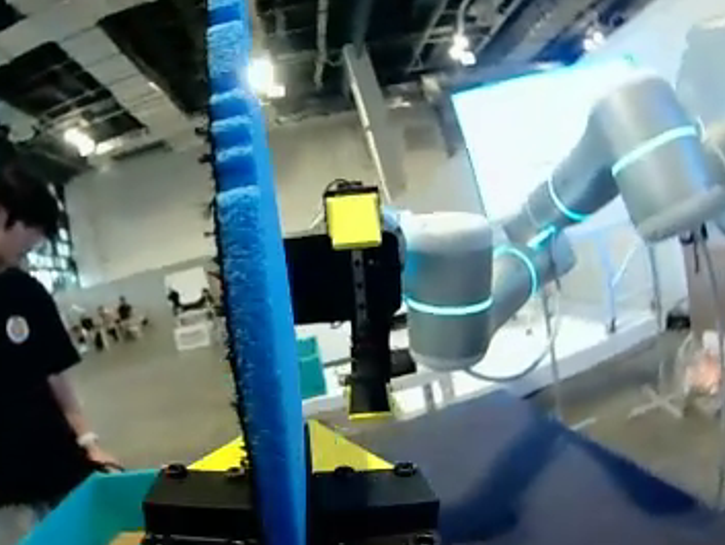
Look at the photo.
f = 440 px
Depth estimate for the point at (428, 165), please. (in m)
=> It's about 7.162 metres away.
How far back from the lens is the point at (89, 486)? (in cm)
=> That's 61.5 centimetres.
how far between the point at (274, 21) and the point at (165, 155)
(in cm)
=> About 331.8 centimetres apart.
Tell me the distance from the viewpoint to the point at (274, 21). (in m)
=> I'd say 5.908 metres.
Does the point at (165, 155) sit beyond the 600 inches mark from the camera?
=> No.
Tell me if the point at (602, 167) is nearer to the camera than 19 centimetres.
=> No.
